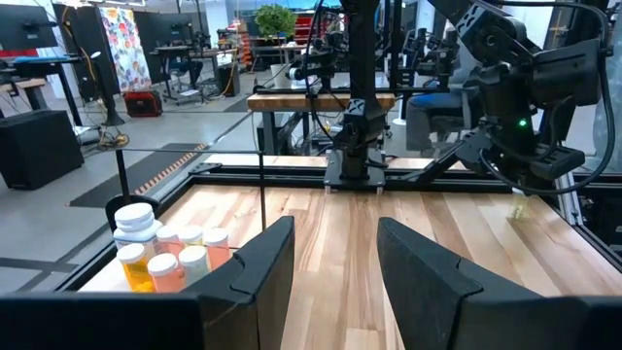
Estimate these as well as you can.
Gripper-to-medicine bottle seen at (192, 256) alignment offset, please. (Unit: centimetres) Answer in a sentence.
That's 13.6 centimetres to the left and 13.3 centimetres down.
Relative to my fingertips, how far to the side is the small bottle seen at (167, 276)? (Unit: centimetres) Tell me briefly.
15.4 centimetres to the left or so.
How far do the arm's fingertips sit from the white bottle seen at (139, 225)? (Unit: centimetres) Tell me briefly.
Looks like 33.1 centimetres.
